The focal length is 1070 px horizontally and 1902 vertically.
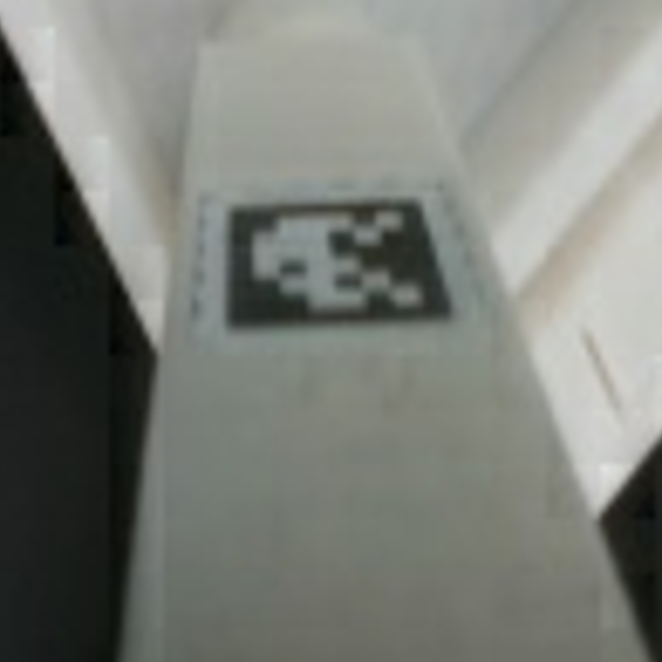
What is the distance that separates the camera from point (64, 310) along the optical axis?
18.2 cm

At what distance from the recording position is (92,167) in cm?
15.0

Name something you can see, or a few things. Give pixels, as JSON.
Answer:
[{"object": "leg", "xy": [365, 508]}]

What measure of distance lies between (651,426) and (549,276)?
2.2 cm

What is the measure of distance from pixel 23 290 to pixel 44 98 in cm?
3.8

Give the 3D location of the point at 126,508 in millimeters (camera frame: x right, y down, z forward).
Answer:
(-36, 18, 191)

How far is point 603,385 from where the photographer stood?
0.17 metres

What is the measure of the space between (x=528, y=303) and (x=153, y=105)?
2.47 inches

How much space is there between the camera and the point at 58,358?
184mm

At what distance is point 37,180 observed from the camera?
177 millimetres

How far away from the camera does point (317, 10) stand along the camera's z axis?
6.83 inches

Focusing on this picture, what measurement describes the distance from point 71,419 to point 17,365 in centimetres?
1.1

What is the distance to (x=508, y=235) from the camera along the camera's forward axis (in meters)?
0.17

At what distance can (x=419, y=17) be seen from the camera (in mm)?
179

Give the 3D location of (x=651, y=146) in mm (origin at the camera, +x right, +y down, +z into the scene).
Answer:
(48, -16, 163)
